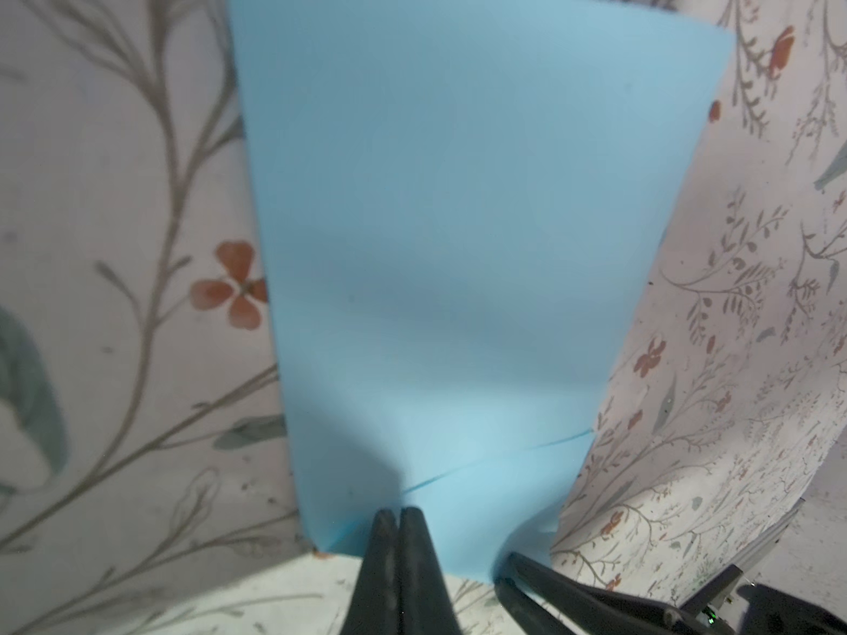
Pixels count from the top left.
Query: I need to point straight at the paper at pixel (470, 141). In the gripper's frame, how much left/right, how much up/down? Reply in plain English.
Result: To center the paper at pixel (470, 141) on the tool axis, the gripper moves 1.4cm right and 8.5cm up.
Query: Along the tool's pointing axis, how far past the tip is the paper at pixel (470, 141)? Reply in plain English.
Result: The axial distance from the jaws to the paper at pixel (470, 141) is 1.5cm.
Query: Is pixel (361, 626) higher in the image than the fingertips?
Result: No.
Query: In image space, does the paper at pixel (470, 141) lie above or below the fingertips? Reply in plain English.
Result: The paper at pixel (470, 141) appears above the fingertips in the image.
